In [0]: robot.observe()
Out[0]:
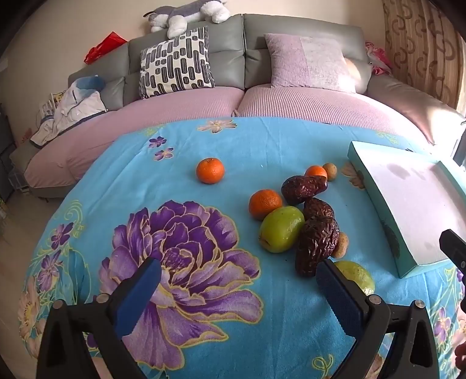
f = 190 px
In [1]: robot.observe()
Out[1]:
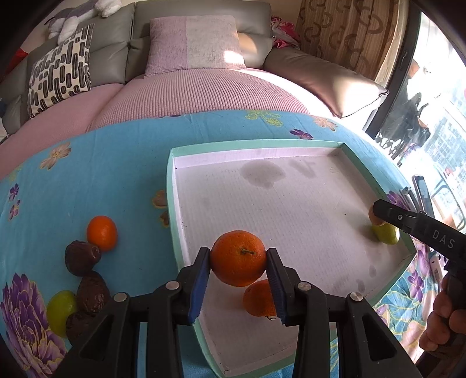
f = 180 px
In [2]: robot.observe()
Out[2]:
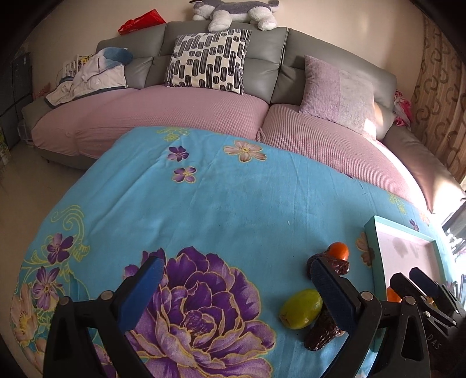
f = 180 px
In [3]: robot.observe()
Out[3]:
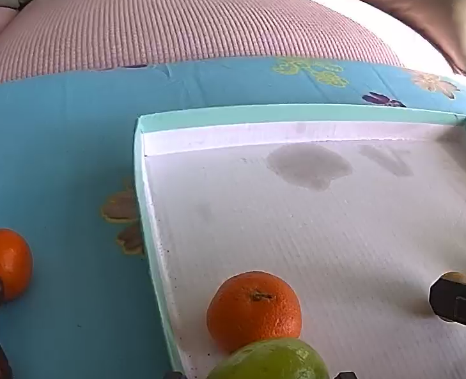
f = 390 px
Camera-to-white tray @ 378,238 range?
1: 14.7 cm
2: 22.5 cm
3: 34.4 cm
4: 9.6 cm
2
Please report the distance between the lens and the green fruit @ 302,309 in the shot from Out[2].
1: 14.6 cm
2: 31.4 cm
1
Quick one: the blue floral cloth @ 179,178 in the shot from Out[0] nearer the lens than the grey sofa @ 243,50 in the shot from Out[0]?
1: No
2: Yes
2
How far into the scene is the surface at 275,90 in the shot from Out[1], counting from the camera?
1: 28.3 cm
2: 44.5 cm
2
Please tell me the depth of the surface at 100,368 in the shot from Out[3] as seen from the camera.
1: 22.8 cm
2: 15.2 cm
2
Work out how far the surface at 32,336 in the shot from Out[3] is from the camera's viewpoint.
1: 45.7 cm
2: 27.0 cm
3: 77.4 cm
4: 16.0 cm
4
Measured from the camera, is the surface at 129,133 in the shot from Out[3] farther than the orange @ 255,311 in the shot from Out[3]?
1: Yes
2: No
1
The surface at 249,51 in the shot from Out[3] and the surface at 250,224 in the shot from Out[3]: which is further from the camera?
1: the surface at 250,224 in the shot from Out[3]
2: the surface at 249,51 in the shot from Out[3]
2
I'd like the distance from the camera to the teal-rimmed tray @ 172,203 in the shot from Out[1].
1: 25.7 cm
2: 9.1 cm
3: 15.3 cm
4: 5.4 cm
3
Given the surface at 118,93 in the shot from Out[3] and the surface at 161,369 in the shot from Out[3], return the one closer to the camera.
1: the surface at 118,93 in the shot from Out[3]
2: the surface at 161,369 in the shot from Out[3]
2
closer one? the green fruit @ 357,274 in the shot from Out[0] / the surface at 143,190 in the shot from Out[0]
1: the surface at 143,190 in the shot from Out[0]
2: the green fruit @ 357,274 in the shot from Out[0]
2
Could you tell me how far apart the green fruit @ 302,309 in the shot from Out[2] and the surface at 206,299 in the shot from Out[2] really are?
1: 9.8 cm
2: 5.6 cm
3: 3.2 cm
1
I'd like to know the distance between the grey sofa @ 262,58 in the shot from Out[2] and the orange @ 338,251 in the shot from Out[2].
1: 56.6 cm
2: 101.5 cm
2
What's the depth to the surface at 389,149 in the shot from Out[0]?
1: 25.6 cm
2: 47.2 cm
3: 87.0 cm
1
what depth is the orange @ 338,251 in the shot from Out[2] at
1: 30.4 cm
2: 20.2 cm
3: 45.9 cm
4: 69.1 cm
2
